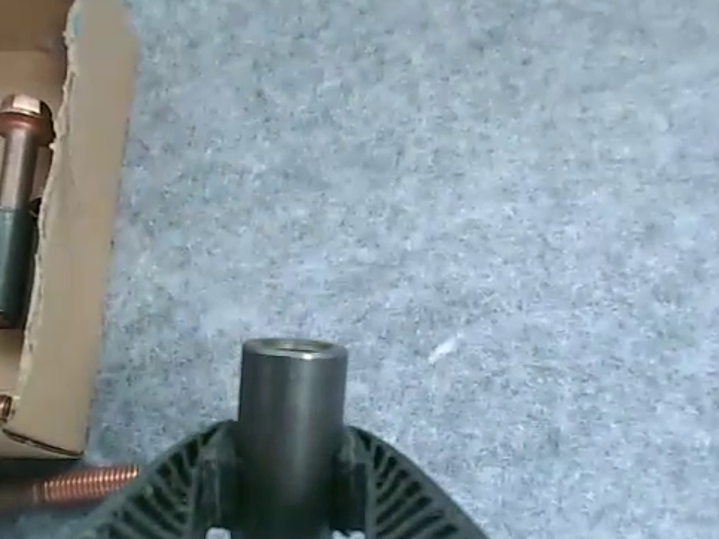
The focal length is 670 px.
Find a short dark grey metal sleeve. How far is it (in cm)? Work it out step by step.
Position in the image: (291, 426)
Edge pixels: (233, 447), (338, 451)
Apparent size = sqrt((338 - 233)^2 + (451 - 447)^2) = 105 px
Real size: about 1.8 cm
Depth = focal length * real size / apparent size = 670 * 1.8 / 105 = 11.5 cm
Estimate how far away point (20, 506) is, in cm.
18.7
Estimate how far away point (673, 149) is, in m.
0.22
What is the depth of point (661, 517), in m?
0.18
